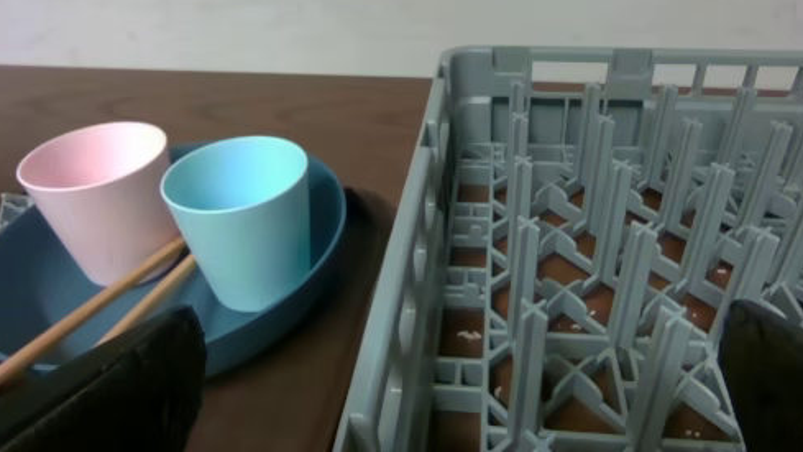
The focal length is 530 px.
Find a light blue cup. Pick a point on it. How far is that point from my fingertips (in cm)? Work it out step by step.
Where the fingertips would meet: pixel (448, 349), depth ≈ 9.5 cm
Light blue cup: pixel (234, 188), depth ≈ 31.6 cm
Forward = object depth − fingertip depth = 31.6 − 9.5 = 22.1 cm
Right of the fingertips ≈ -12.8 cm
Down from the fingertips ≈ -1.4 cm
Distance = √(forward² + right² + down²) = √(22.1² + (-12.8)² + (-1.4)²) = 25.6 cm
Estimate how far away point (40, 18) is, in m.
0.64
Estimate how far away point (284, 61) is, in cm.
63.1
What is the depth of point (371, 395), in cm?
13.1
